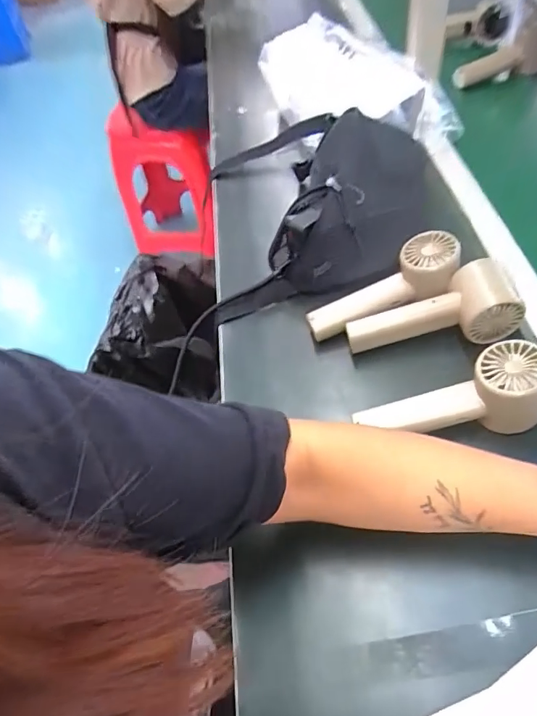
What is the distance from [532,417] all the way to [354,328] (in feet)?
0.581

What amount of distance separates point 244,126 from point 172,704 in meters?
0.889

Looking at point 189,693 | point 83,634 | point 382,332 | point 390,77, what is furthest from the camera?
point 390,77

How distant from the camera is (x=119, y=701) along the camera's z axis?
17.3cm

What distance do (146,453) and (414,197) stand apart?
1.783 ft

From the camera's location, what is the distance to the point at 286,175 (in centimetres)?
76.1

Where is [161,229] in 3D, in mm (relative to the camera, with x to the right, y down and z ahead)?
(-386, -456, 1826)

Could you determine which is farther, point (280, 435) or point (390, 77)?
point (390, 77)

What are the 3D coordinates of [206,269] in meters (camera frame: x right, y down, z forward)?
(-0.109, -0.151, 0.872)

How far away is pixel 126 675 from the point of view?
0.588ft

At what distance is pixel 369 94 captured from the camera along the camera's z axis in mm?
772

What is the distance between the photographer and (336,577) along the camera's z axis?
315mm

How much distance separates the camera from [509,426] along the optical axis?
1.176ft

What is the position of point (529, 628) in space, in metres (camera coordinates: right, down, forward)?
(0.176, 0.181, 0.265)

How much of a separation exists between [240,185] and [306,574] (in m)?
0.616

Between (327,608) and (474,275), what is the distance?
32.1 centimetres

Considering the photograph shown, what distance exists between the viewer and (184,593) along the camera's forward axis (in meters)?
0.212

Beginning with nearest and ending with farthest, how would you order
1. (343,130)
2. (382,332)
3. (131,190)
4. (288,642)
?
(288,642)
(382,332)
(343,130)
(131,190)

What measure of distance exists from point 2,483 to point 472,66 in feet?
2.974

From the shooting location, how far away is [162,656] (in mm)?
195

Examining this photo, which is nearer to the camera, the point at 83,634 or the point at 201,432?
the point at 83,634

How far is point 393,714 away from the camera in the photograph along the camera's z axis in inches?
9.79

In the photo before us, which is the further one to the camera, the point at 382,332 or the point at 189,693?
the point at 382,332
